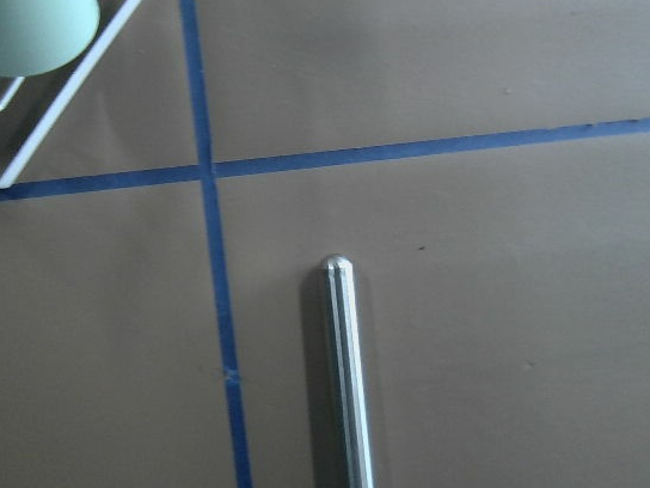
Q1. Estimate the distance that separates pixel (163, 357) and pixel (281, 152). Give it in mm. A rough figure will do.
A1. 151 mm

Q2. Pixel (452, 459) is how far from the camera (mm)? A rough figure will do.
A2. 386 mm

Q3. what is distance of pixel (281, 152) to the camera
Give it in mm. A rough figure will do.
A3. 359 mm

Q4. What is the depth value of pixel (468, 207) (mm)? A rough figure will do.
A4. 377 mm

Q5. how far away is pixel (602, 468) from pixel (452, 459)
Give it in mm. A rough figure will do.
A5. 114 mm

